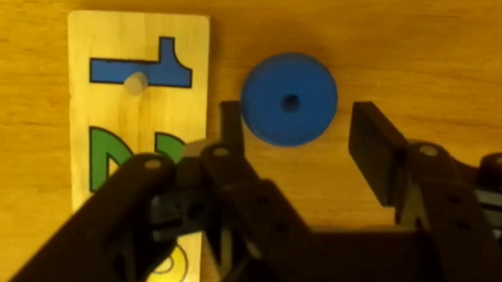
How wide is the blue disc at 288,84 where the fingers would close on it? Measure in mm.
around 37mm
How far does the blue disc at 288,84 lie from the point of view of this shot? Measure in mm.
around 167mm
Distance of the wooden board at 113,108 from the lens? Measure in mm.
around 177mm
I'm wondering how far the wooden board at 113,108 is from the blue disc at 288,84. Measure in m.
around 0.070m
